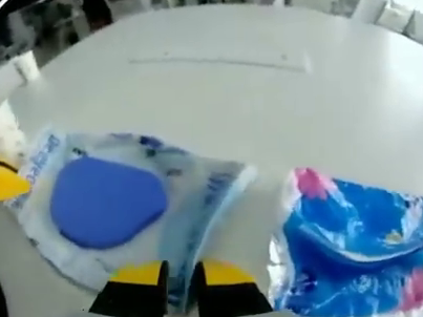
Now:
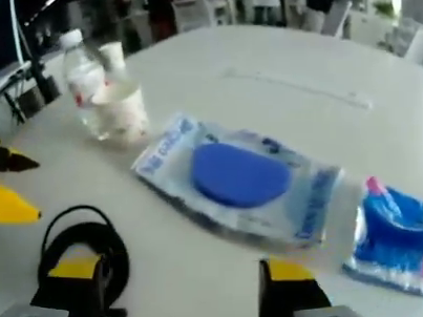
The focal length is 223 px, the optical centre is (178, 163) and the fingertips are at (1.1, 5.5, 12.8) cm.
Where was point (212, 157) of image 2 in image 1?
[73, 180]
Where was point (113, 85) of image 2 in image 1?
out of view
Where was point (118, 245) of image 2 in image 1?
out of view
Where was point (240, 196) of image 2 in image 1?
[96, 233]
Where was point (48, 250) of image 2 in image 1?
out of view
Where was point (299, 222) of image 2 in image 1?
[175, 268]
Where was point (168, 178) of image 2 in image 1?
[33, 213]
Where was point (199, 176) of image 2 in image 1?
[55, 209]
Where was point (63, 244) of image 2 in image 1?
out of view
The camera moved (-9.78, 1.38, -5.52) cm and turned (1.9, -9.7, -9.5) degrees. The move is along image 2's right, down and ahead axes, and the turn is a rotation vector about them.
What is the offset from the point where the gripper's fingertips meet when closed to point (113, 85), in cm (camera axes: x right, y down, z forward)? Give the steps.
Same point in image 1: out of view, so can't triangulate
Estimated depth ≈ 29.8 cm
Right of the camera ≈ -9.3 cm
Down from the camera ≈ -11.3 cm
From the fingertips = (right, down, depth) − fingertips = (-9.3, -11.3, 29.8) − (1.1, 5.5, 12.8) = (-10.4, -16.8, 17.0) cm
Would the fingertips close on that exact spot? no
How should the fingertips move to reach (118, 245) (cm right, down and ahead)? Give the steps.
Same point in image 1: out of view, so can't triangulate
Estimated depth ≈ 19.4 cm
Right of the camera ≈ -5.7 cm
Down from the camera ≈ 7.7 cm
From the fingertips = (right, down, depth) − fingertips = (-5.7, 7.7, 19.4) − (1.1, 5.5, 12.8) = (-6.8, 2.2, 6.6) cm
Would the fingertips close on that exact spot? no
